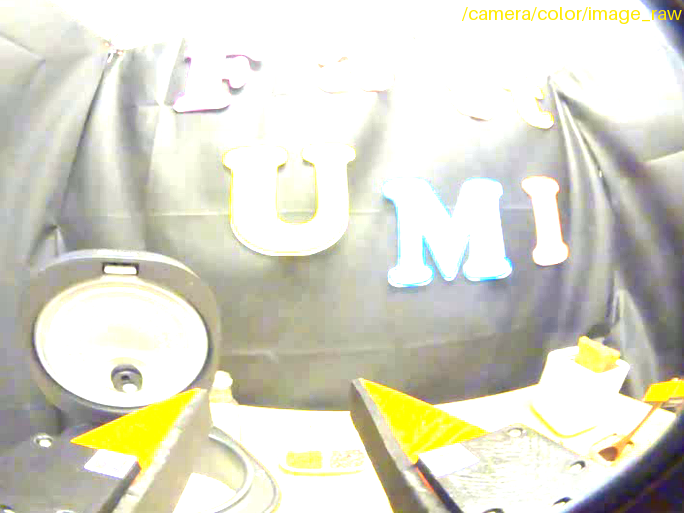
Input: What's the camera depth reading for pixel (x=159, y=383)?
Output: 0.335 m
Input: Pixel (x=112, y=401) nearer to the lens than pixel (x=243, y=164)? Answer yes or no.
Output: yes
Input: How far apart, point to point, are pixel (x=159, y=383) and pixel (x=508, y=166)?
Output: 1.089 m
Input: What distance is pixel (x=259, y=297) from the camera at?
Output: 0.782 m
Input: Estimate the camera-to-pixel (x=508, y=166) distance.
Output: 0.869 m
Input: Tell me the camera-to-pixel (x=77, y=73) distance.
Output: 0.618 m
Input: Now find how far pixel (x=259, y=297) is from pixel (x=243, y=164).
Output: 0.423 m
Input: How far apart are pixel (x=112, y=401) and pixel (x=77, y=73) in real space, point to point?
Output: 1.238 m
